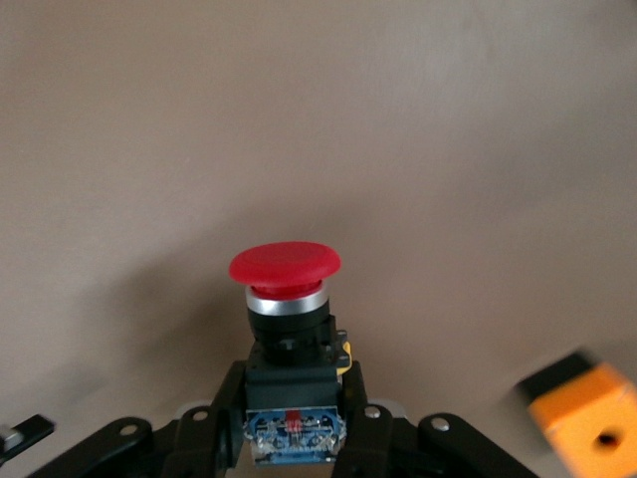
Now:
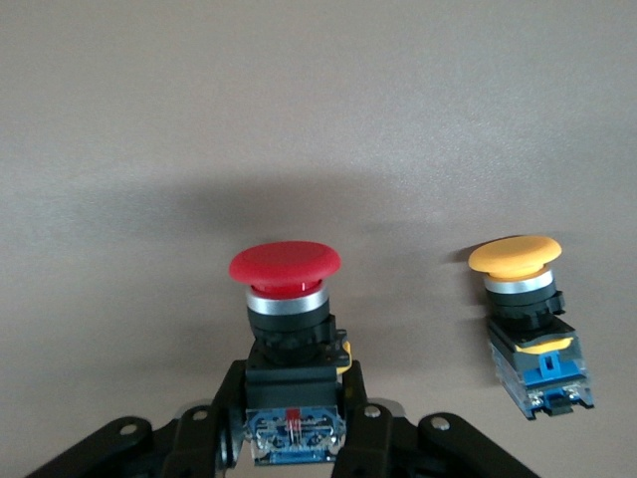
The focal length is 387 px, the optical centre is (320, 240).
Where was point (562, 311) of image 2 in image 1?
out of view
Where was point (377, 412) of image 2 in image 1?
on the gripper
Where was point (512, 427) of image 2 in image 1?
out of view
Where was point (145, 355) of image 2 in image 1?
[427, 109]
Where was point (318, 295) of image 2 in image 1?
moved
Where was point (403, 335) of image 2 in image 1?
[592, 16]
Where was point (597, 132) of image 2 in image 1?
out of view
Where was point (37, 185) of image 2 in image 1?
[328, 27]
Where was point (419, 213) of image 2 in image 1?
out of view
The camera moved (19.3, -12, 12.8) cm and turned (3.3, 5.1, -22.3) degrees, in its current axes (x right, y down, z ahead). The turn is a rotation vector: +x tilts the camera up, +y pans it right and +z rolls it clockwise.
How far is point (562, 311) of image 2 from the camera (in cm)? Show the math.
Match in image 1: out of view, so can't triangulate
Depth ≈ 16.7 cm
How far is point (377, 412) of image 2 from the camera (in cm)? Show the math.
Match in image 1: it moves with the camera, so can't triangulate
Depth ≈ 11.5 cm
